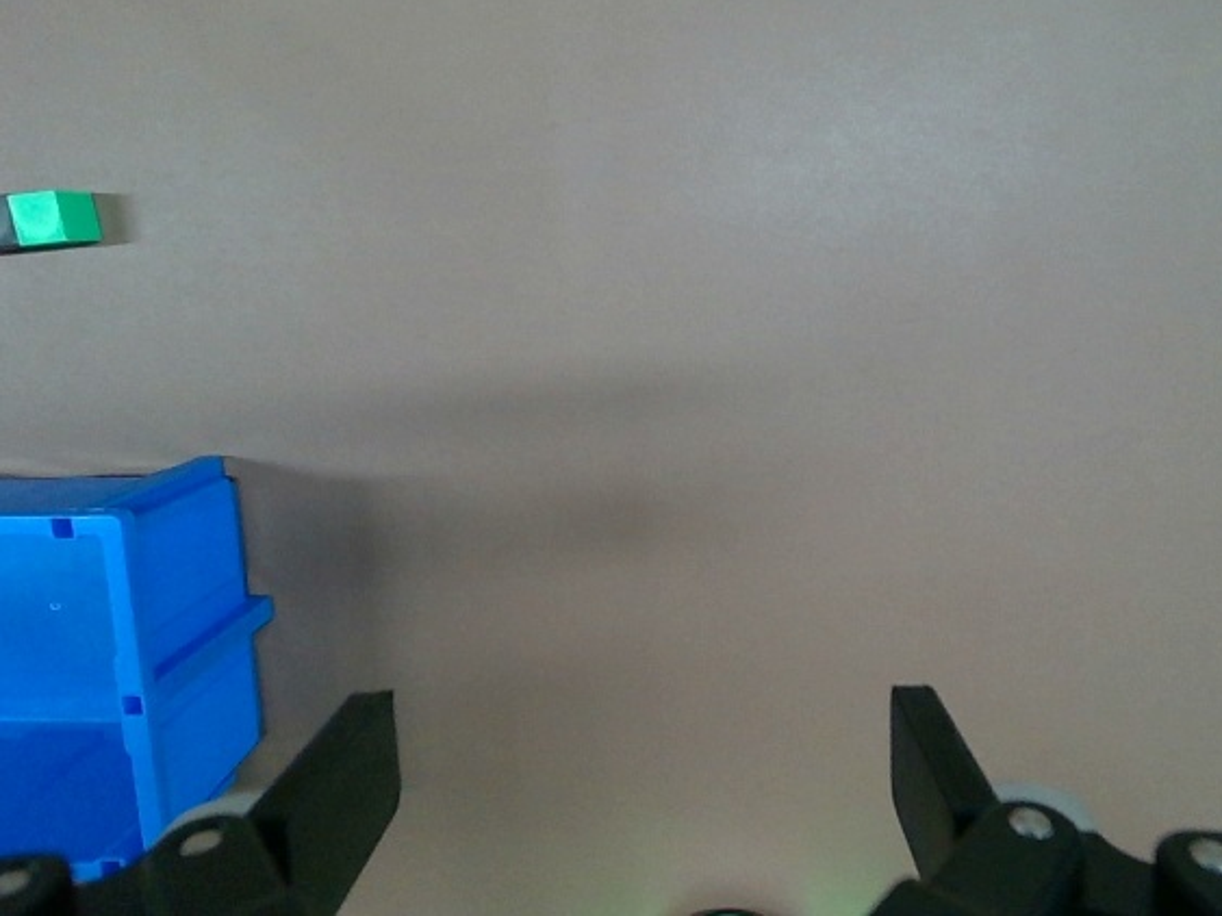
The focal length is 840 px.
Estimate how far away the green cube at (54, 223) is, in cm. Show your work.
Physical size ≈ 3.7 cm
Opposite edges: (52, 192), (56, 247)
Apparent size = sqrt((56 - 52)^2 + (247 - 192)^2) = 55 px
Distance from the camera = focal length * physical size / apparent size = 840 * 3.7 / 55 = 56.5 cm
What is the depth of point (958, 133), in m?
0.573
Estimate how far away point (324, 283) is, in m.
0.617
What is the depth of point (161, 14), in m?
0.587
